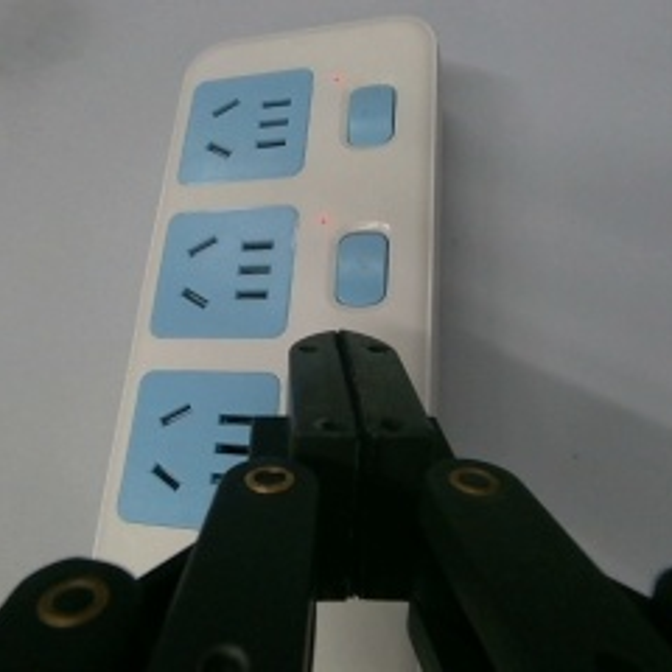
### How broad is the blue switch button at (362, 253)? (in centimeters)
1.1 cm

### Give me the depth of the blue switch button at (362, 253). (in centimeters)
13.7 cm

